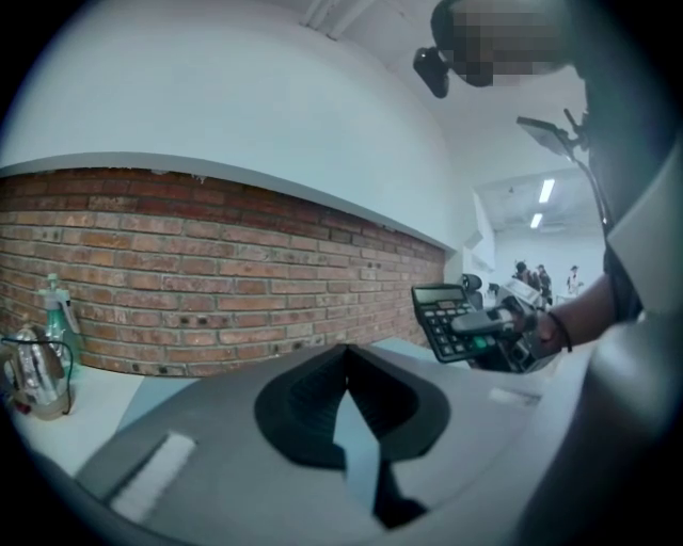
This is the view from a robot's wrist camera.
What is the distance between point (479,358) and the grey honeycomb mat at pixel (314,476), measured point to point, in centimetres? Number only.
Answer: no grey honeycomb mat in this image
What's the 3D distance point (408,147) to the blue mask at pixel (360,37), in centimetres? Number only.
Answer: can't see any blue mask
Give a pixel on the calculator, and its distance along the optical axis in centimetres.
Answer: (441,330), 21.6cm
